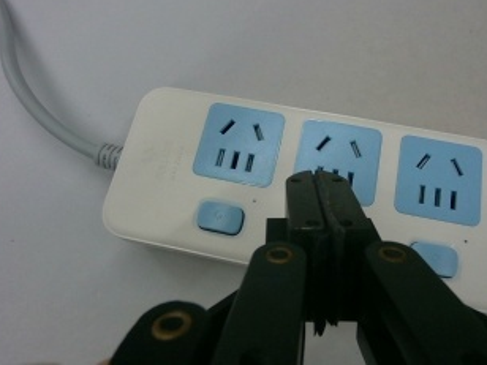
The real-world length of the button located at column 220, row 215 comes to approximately 0.02 metres.
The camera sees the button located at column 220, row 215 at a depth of 0.14 metres.
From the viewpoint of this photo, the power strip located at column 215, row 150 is 0.15 metres away.
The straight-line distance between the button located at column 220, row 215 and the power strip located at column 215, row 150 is 0.03 metres.
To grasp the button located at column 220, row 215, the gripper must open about 0.01 metres.
